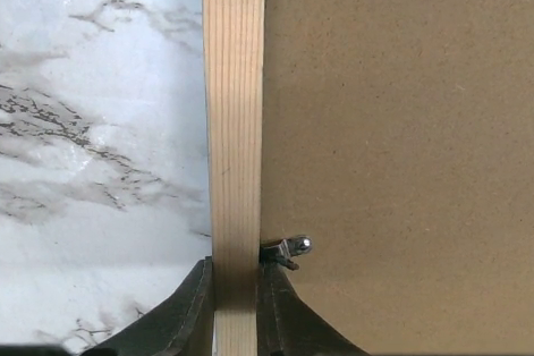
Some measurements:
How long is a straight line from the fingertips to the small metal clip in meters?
0.014
